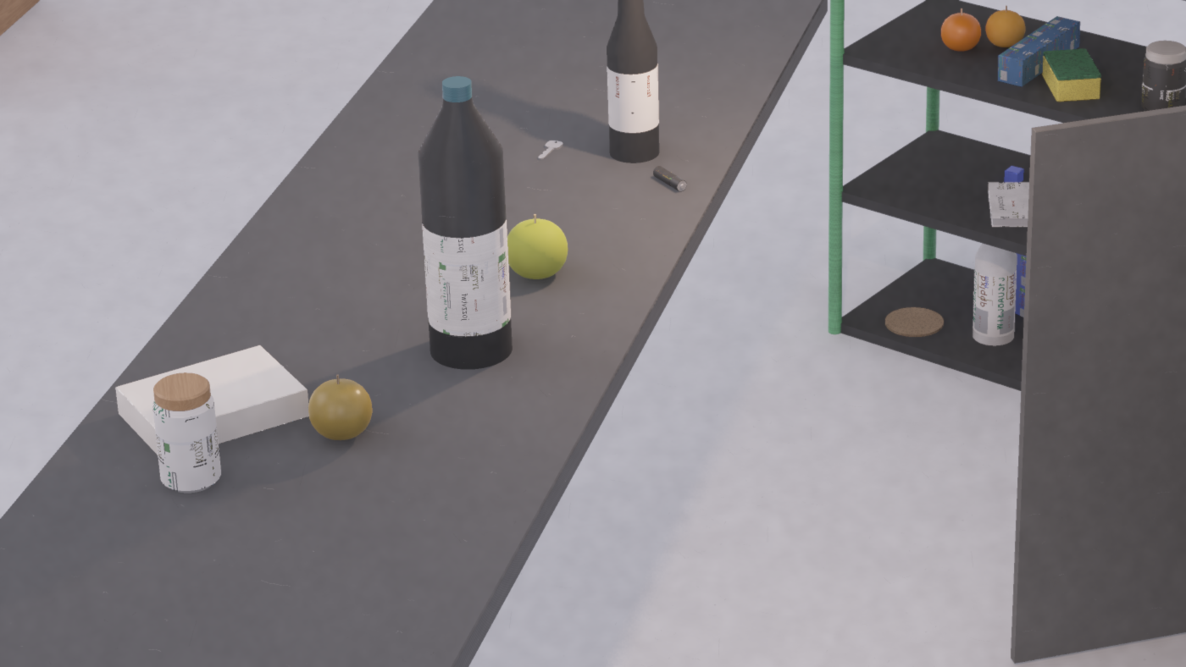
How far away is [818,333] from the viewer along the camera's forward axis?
5012mm

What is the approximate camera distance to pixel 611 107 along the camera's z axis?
12.268 ft

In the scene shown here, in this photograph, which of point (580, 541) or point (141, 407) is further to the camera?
point (580, 541)

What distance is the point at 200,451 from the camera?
3089 mm

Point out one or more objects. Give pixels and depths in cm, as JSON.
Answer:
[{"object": "battery", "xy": [669, 179], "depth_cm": 368.8}, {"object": "jar", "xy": [186, 432], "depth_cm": 307.4}]

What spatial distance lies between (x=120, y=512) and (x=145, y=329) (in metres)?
2.034

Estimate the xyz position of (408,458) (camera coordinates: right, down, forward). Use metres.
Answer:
(-0.185, 0.125, 3.160)

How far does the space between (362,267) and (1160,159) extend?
102.6 centimetres

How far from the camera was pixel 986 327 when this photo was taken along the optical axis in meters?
4.914

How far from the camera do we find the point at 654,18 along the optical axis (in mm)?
4150

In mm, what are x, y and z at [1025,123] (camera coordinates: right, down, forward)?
(783, -381, 5695)

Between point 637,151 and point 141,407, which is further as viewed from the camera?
point 637,151

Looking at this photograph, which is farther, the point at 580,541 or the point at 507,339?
the point at 580,541

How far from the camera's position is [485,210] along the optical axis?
3.239m

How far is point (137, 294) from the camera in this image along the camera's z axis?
17.068 ft

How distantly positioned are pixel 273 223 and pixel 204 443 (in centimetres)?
60.0

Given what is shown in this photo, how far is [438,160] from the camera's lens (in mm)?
3214

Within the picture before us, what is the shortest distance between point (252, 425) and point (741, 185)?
2.398m
